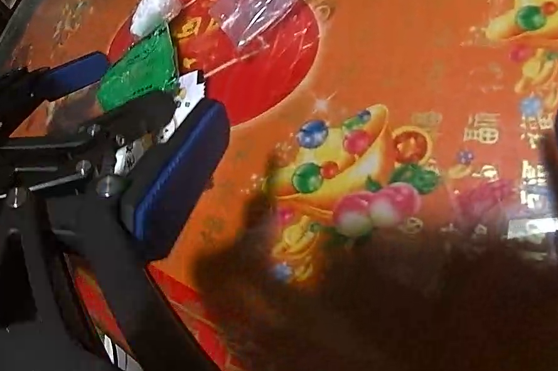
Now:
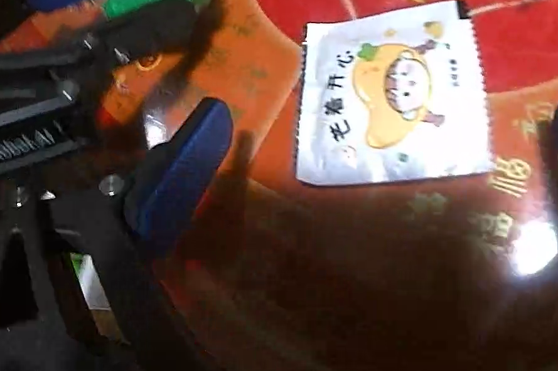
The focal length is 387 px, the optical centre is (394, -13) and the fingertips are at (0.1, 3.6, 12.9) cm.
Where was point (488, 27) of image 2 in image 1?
[223, 81]
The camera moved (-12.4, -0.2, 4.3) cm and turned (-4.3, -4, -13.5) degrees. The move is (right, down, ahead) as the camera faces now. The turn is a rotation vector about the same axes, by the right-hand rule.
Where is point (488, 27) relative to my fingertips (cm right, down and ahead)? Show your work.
Same point in image 1: (223, 81)
Lens distortion: too large to triangulate
Depth ≈ 15.6 cm
Right of the camera = (x − centre x) × depth ÷ focal length = (488 − 394) × 15.6 ÷ 387 = 3.8 cm
Down from the camera = (y − centre y) × depth ÷ focal length = (27 − (-13)) × 15.6 ÷ 387 = 1.6 cm
Offset = (right, down, depth) − fingertips = (3.8, 1.6, 15.6) − (0.1, 3.6, 12.9) = (3.7, -2.0, 2.7) cm
Between the fingers? no
